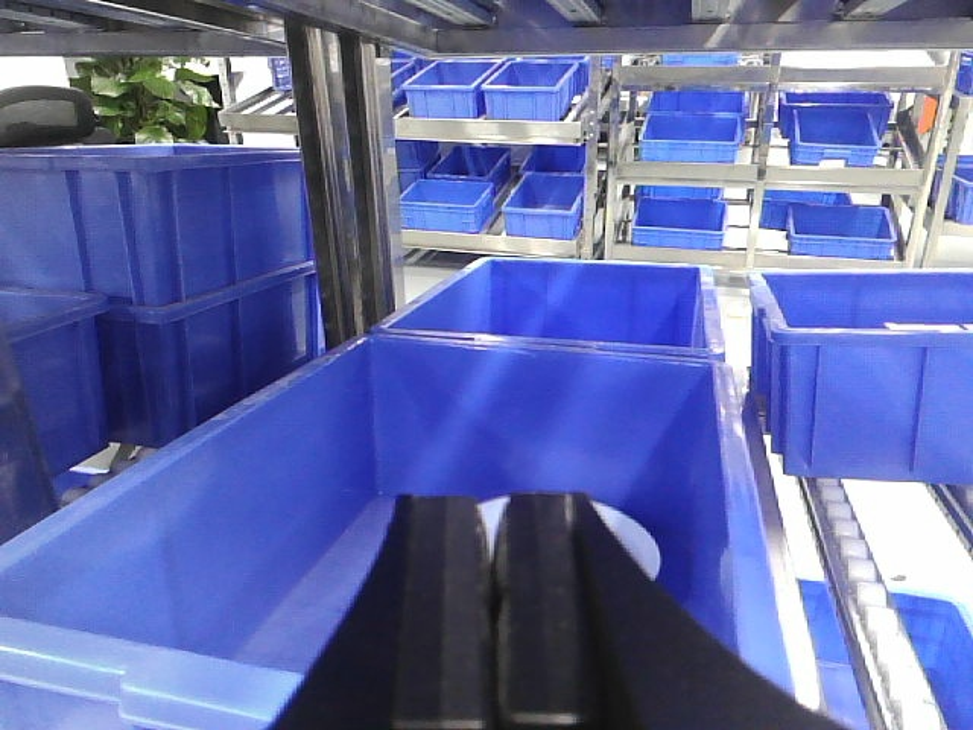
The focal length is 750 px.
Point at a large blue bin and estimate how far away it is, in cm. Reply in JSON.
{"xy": [640, 307], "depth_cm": 112.3}
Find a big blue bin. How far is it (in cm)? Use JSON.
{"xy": [862, 353], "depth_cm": 76.1}
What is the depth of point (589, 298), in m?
1.137
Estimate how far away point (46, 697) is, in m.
0.302
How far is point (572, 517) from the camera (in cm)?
10.5
